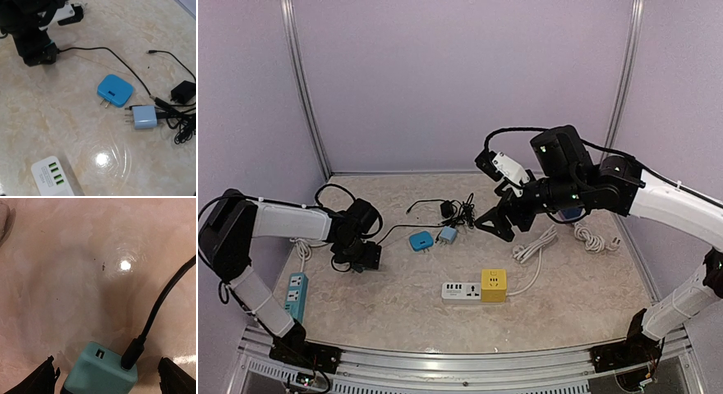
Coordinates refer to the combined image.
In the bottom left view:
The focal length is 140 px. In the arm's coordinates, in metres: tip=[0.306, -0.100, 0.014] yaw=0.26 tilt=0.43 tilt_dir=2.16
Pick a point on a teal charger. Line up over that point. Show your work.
Teal charger: pixel (99, 374)
Where the gripper would land: (106, 367)
Offset right in the picture ≈ -0.002 m
Offset up in the picture ≈ 0.006 m, after correcting for the viewing angle (in raw pixels, the point is below the landing spot)
Picture right, in the arm's axes = (cos(yaw), sin(yaw)) = (cos(0.26), sin(0.26)) = (0.966, 0.257)
Picture up, in the arm's axes = (-sin(yaw), cos(yaw)) = (-0.257, 0.966)
Move = offset right * picture right + offset up * picture up = -0.002 * (0.966, 0.257) + 0.006 * (-0.257, 0.966) = (-0.003, 0.005) m
New position = tip + move = (0.306, -0.100) + (-0.003, 0.005) = (0.303, -0.095) m
Length of the move = sqrt((-0.003)^2 + 0.005^2) = 0.006 m
Already lined up (within 0.02 m)? 0.006 < 0.02, so yes
